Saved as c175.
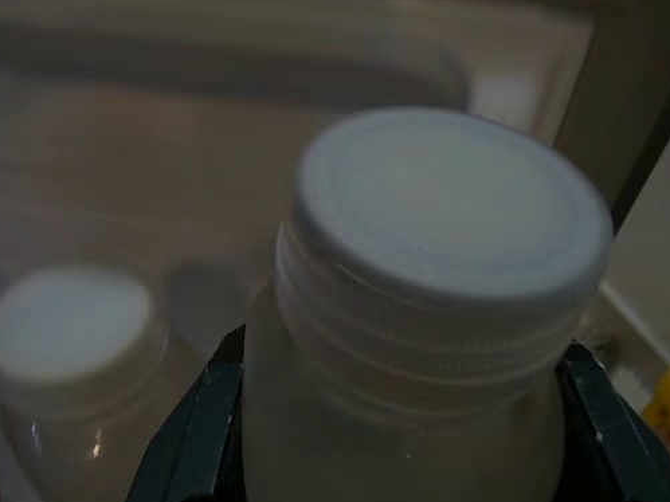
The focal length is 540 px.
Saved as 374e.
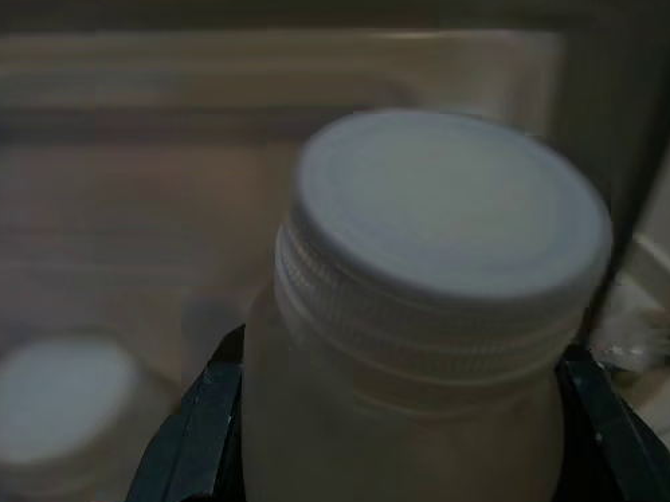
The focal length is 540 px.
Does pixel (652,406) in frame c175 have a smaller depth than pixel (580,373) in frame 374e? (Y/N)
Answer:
N.
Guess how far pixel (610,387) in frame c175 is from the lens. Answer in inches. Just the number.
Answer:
2.9
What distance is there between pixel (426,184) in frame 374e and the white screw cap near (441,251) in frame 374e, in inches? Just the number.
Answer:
0.5
